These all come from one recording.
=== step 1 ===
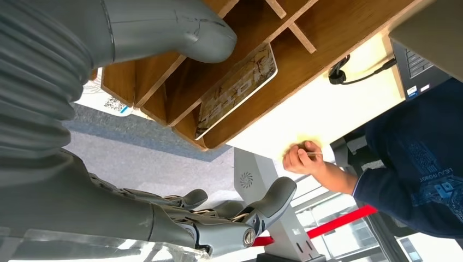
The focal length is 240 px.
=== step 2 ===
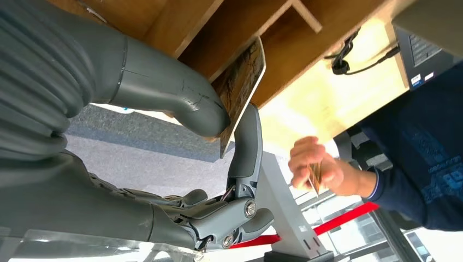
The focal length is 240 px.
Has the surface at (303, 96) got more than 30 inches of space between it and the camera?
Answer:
no
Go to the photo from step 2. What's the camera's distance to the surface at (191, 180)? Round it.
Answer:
Its depth is about 95 inches.
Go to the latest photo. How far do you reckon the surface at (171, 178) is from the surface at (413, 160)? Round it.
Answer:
Roughly 78 inches in a straight line.
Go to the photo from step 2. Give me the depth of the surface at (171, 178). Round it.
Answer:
Depth: 88 inches.
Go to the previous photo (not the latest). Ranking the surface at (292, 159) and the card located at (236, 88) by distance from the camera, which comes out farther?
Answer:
Farther: the surface at (292, 159)
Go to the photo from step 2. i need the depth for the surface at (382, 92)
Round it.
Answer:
Maybe 19 inches.
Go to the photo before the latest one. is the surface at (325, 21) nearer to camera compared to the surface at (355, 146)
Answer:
yes
